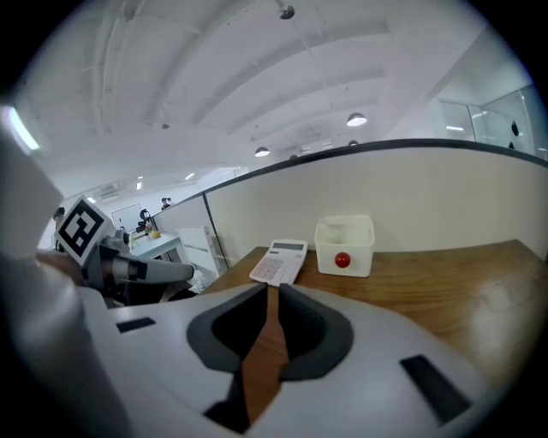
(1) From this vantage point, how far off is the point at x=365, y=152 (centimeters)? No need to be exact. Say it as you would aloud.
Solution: Twenty-four centimetres
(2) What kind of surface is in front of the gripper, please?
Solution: A brown wooden tabletop.
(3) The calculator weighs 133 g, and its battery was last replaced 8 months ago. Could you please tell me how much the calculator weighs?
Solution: The calculator weighs 133 g.
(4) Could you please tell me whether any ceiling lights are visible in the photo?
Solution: Yes, there are.
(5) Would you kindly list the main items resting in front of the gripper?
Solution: A calculator, a white bin and a red ball-like object.
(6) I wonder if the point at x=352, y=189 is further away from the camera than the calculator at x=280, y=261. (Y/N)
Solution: N
